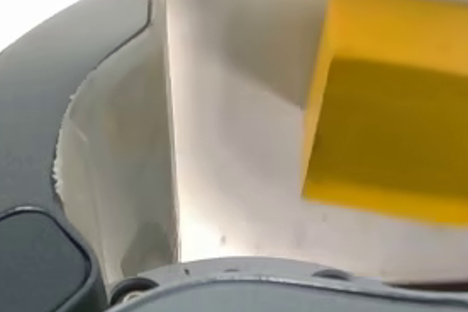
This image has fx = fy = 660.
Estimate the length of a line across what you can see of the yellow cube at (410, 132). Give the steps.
Real size: about 5.4 cm
Endpoints: (396, 213), (435, 0)
Size in the image = sqrt((435 - 396)^2 + (213 - 0)^2) = 217 px
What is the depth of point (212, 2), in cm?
18.5
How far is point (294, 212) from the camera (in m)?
0.212
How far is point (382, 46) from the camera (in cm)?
14.7
